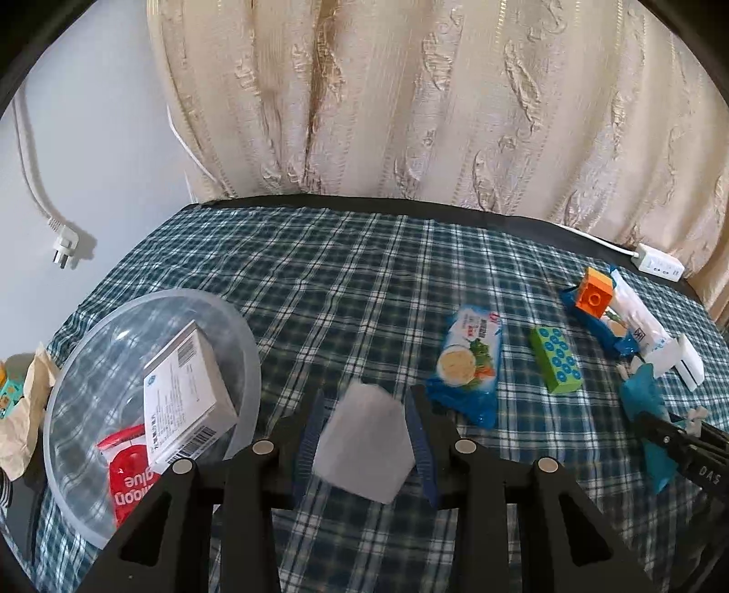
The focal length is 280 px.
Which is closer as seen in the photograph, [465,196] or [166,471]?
[166,471]

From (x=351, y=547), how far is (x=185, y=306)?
0.737 ft

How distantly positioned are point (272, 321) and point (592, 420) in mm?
283

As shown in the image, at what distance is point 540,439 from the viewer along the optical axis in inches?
6.07

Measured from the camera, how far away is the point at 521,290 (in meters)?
0.266

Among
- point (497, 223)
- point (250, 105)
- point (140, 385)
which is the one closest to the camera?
point (140, 385)

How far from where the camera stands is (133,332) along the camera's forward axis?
0.711 feet

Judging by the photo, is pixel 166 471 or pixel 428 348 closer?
pixel 166 471

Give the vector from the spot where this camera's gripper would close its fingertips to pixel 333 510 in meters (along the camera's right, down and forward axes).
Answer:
(-0.018, 0.072, 0.001)

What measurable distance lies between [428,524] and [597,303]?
242 millimetres

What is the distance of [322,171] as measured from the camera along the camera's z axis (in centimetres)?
39.8

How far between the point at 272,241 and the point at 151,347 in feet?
0.649

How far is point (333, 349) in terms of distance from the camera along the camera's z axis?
21.3cm

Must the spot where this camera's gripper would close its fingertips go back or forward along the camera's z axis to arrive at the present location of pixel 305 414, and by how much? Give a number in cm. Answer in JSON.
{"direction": "back", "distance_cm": 3.5}

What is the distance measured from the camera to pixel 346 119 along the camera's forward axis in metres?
0.325

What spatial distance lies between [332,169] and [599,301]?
1.321 ft

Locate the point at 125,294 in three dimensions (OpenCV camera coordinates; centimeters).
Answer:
(-31.5, -3.3, 26.6)

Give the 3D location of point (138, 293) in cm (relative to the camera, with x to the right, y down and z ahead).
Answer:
(-28.2, -3.3, 26.2)

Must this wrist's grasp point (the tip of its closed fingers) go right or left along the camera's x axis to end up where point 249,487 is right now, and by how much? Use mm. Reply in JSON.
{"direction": "left", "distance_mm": 31}

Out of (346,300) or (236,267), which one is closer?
(346,300)

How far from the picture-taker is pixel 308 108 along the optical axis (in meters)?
0.307

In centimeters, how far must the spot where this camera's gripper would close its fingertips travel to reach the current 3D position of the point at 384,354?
8.2

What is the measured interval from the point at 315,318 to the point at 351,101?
30.8 centimetres

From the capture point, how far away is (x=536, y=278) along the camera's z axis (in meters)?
0.283

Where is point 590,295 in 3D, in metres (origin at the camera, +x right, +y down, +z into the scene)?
(0.215, -0.023, 0.205)

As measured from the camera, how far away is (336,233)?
13.43 inches

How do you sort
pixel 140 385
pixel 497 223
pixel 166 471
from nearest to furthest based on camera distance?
pixel 166 471 < pixel 140 385 < pixel 497 223
